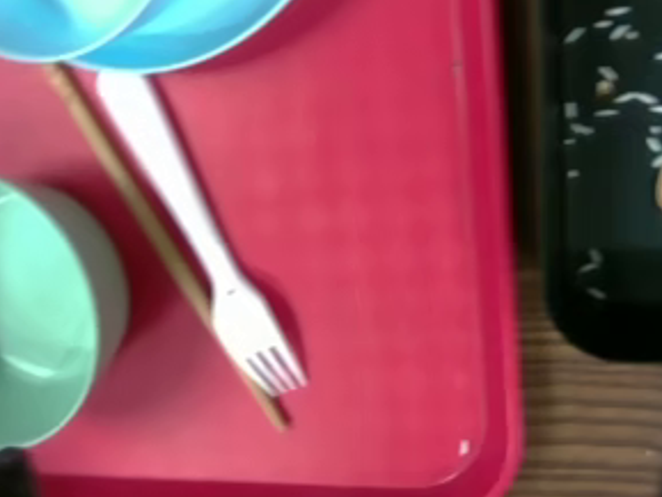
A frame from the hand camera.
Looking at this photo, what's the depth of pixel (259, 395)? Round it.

13 inches

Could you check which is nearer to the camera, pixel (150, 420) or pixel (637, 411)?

Pixel (637, 411)

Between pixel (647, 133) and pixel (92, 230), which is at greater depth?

Pixel (92, 230)

